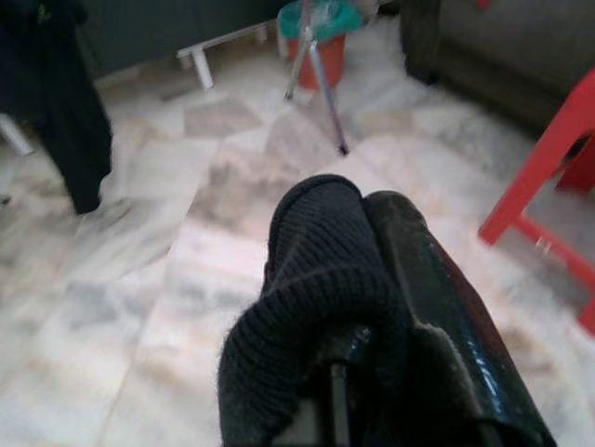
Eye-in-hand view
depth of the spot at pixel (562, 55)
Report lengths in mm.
912

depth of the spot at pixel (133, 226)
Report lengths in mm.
1090

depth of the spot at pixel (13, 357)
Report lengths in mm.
862

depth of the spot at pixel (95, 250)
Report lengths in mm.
1044

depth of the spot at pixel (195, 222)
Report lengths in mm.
1080

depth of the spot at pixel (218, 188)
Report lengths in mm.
1165

